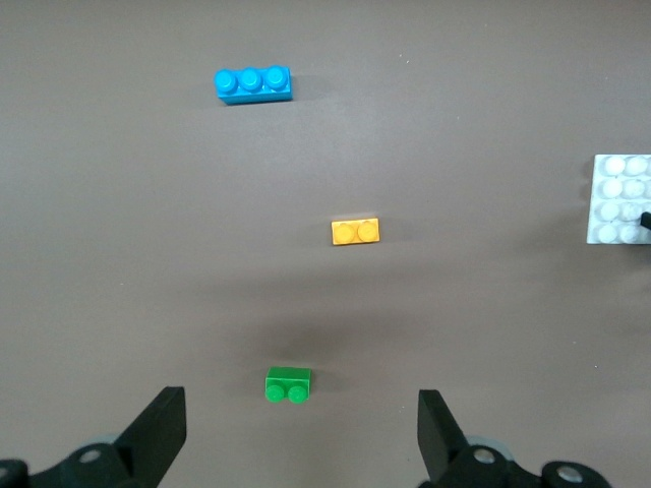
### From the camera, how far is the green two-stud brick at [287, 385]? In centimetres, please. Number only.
56.0

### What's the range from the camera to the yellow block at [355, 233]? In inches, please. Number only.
20.8

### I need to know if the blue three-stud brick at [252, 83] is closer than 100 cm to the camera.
yes

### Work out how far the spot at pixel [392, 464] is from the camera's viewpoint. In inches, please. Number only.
24.5

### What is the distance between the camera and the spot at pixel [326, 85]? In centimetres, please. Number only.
53.6

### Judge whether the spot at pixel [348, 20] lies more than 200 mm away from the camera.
yes

